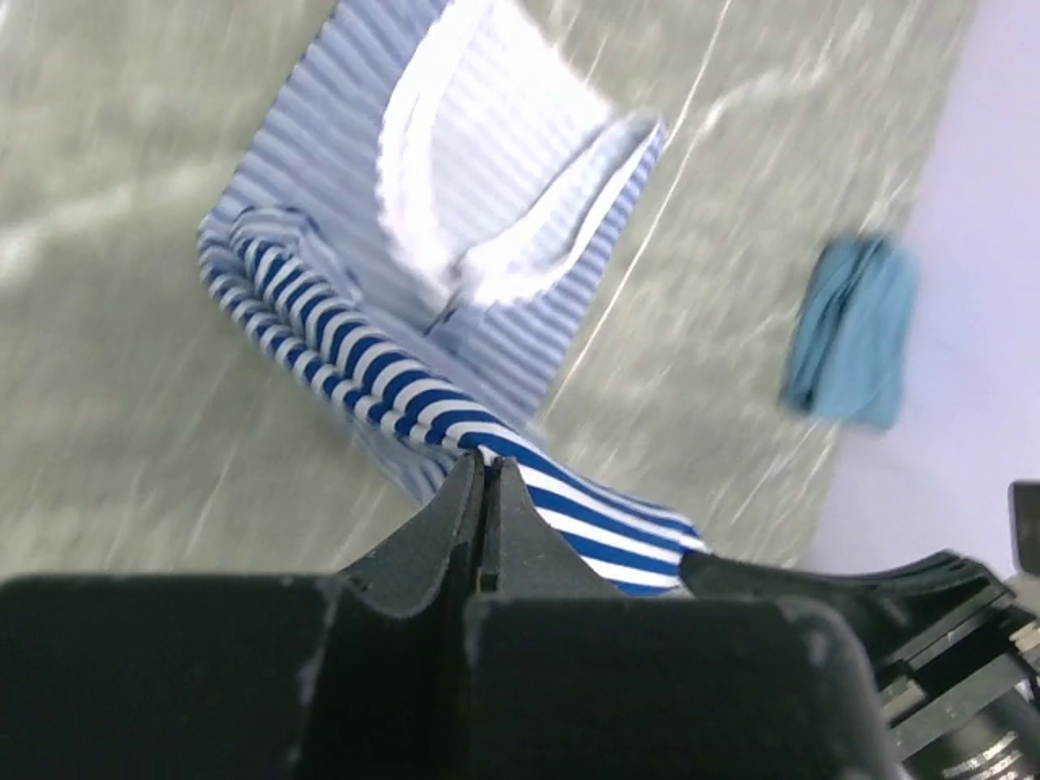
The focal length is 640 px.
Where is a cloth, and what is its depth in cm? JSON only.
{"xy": [850, 337], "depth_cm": 56.1}
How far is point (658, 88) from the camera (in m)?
0.374
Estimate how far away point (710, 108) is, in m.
0.409
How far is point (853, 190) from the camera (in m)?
0.561
